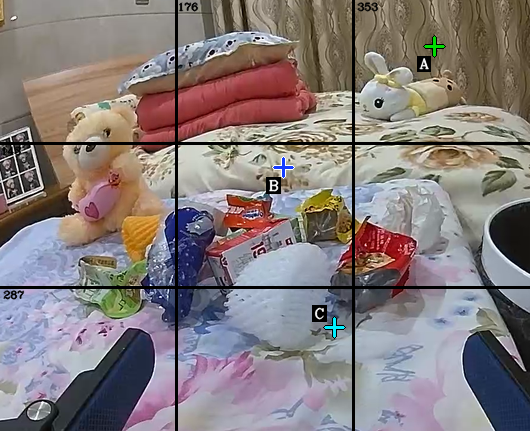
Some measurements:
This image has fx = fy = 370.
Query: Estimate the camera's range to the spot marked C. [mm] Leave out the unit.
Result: 268
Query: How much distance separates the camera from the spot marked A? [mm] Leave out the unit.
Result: 1431
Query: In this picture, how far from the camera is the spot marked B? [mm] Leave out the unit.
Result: 747
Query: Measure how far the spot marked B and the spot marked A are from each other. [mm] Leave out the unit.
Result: 1206
